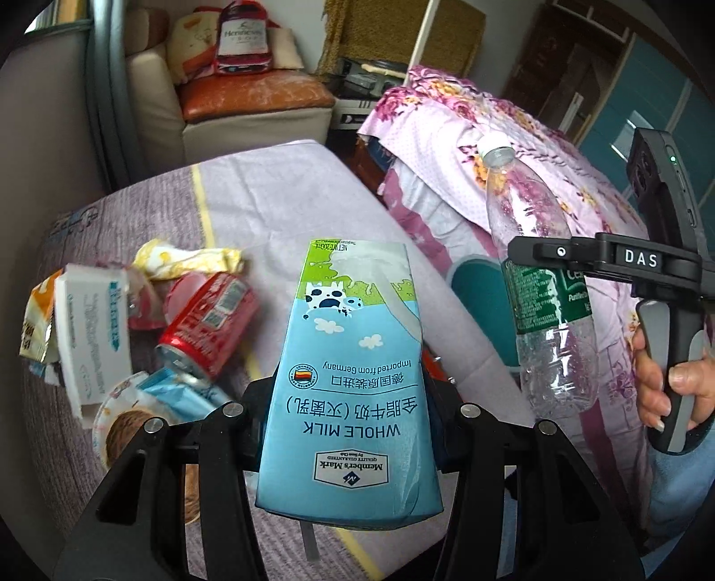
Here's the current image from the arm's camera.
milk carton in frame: true
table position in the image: (x=276, y=197)
